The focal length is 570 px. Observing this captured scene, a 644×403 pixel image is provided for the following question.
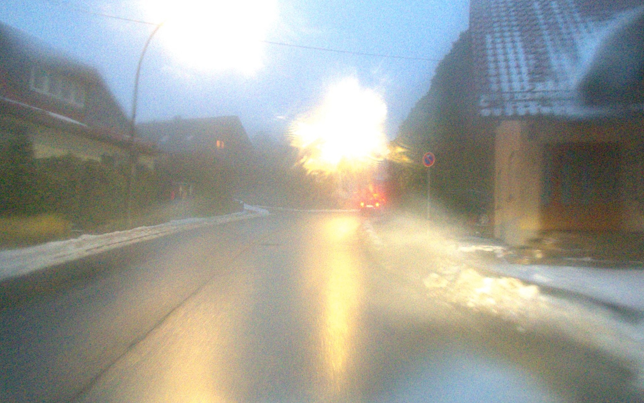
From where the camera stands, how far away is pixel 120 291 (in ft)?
29.3

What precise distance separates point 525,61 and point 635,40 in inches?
144

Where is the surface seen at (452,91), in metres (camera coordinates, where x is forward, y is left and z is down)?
(27.61, -6.38, -5.13)

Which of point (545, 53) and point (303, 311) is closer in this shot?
point (303, 311)

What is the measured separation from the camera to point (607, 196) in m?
13.3

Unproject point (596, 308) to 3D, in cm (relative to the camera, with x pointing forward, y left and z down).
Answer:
(707, -342, 126)

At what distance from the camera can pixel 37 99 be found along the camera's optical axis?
65.2ft

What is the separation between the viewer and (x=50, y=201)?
1487 cm

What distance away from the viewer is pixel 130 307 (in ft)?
25.3

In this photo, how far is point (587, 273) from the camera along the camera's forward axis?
402 inches

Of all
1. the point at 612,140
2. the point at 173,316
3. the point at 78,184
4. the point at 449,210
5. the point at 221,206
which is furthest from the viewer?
the point at 221,206

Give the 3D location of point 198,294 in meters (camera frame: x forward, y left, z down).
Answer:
(8.58, 1.86, 1.33)

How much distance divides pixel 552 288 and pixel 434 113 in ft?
64.2

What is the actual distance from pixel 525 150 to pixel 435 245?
12.1 feet

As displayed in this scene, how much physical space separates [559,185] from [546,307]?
7.15m

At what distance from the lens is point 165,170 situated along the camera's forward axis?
34030 mm

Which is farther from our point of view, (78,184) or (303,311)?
(78,184)

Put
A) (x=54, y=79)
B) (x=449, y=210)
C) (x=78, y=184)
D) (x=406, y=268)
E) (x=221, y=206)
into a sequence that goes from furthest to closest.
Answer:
(x=221, y=206), (x=54, y=79), (x=449, y=210), (x=78, y=184), (x=406, y=268)

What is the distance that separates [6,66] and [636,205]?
19.6 metres

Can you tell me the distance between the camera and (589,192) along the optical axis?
13452mm

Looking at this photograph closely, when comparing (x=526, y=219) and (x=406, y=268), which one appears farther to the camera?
(x=526, y=219)

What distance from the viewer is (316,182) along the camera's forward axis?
58.1 m

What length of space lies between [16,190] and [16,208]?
486 mm
